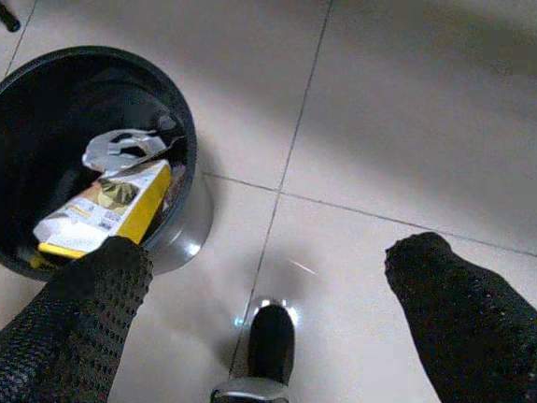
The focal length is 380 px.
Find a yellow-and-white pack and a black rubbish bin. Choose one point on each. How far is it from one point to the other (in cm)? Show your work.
Yellow-and-white pack: at (120, 205), depth ≈ 47.1 cm
Black rubbish bin: at (31, 131), depth ≈ 45.7 cm
Difference in the image plane ≈ 13.7 cm
Depth difference = 47.1 − 45.7 = 1.4 cm
Straight-line distance = √(difference in the image plane² + depth difference²) = √(13.7² + 1.4²) = 13.8 cm
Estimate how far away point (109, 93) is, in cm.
46.8
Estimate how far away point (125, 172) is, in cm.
50.9
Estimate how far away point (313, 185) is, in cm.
61.7
